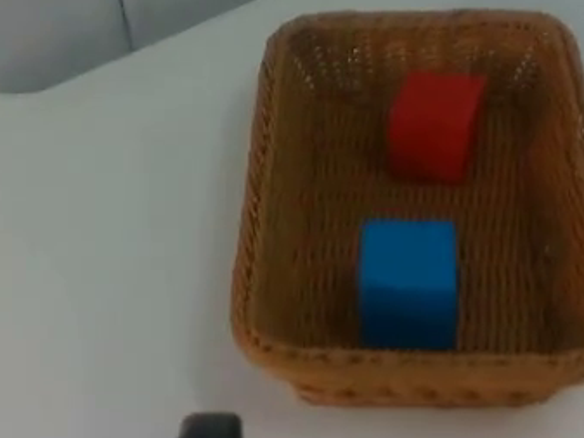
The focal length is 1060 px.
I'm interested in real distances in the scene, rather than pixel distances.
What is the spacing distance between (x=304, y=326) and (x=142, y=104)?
0.240 metres

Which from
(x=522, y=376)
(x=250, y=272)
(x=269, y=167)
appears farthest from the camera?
(x=269, y=167)

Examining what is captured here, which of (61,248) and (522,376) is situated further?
(61,248)

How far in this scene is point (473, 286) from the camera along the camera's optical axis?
0.607 m

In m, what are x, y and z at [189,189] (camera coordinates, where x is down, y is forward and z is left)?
(-0.019, 0.688, 0.067)

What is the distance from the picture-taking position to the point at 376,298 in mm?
549

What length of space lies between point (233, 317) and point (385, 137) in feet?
0.702

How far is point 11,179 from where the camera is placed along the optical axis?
0.703m

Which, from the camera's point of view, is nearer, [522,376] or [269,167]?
[522,376]

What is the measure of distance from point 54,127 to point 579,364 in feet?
1.323

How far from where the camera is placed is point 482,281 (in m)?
0.608

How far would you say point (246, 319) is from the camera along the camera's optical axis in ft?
1.736

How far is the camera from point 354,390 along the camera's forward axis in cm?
54.4

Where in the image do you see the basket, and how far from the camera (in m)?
(252, 260), 0.559 m

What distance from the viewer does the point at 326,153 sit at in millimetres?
688

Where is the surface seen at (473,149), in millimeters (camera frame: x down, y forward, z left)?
(-44, 675, -114)

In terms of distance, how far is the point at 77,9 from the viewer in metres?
0.774

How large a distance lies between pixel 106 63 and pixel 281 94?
0.724ft
